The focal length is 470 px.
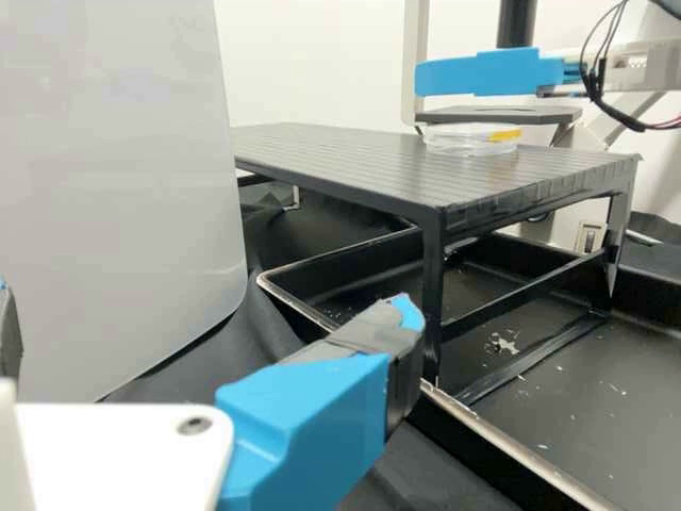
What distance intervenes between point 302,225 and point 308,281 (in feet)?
0.84

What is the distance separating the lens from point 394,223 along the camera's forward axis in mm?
700

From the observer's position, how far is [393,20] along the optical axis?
1027 millimetres

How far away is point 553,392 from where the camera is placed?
1.141ft

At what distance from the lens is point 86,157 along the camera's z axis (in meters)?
0.31

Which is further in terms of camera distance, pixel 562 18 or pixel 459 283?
pixel 562 18

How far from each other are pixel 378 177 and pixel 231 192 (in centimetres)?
14.1

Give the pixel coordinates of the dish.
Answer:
(468, 138)

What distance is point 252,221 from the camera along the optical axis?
674 mm

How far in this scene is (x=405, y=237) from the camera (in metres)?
0.54

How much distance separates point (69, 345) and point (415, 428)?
23.4cm

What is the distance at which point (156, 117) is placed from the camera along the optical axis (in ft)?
1.12

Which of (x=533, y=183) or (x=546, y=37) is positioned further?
(x=546, y=37)

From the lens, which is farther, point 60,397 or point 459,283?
point 459,283

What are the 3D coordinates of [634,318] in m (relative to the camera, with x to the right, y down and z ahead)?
(0.267, 0.056, 0.435)

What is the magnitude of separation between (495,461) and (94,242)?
0.28m

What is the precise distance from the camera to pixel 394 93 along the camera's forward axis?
1.08 m

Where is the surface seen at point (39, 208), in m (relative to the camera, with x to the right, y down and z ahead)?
(-0.178, -0.029, 0.288)
